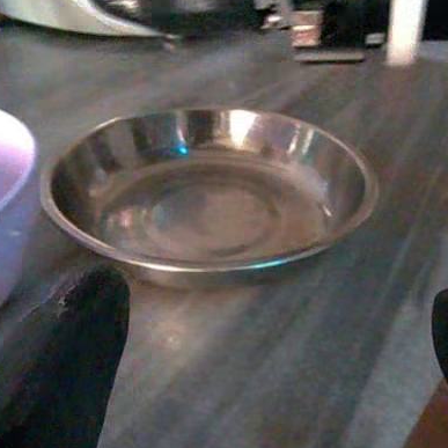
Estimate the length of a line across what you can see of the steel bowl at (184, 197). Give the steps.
Physical span ≈ 14.8 cm
Endpoints: (48, 213), (374, 177)
Span in pixels = √((374 − 48)² + (213 − 177)²) = 328 px
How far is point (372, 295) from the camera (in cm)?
21.0
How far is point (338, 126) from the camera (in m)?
0.349
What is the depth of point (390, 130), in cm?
34.9
